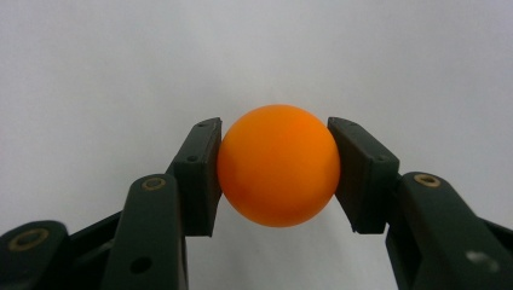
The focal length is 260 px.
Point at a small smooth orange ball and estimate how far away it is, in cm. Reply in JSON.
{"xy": [278, 160], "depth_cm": 8.4}
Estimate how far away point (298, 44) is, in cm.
15.2
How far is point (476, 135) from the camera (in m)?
0.151
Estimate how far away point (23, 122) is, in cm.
16.0
